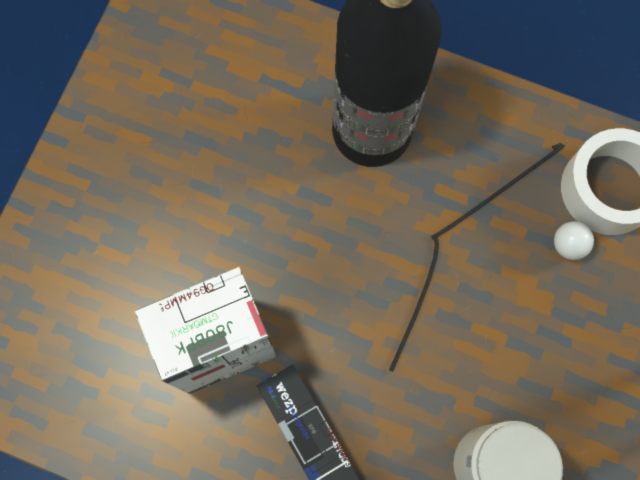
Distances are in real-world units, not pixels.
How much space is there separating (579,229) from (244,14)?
0.438 m

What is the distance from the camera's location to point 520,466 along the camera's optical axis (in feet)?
2.466

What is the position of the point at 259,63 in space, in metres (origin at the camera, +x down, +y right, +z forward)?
(-0.197, -0.067, 0.980)

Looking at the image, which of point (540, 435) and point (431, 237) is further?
point (431, 237)

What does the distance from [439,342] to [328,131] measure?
25.8 centimetres

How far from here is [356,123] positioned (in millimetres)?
843

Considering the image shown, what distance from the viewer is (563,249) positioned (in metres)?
0.901

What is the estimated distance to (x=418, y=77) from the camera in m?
0.746

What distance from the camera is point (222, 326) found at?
0.743m

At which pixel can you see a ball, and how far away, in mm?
(573, 240), 893 mm

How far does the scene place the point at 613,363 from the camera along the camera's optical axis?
902 millimetres

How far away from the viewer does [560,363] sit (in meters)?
0.902

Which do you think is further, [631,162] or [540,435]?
[631,162]

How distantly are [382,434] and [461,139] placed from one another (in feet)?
1.075

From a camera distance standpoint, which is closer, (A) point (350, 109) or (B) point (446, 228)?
(A) point (350, 109)

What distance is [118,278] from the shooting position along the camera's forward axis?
921 mm

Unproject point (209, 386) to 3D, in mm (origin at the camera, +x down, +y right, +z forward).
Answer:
(149, -113, 895)

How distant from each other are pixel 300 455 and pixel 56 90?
3.679 ft
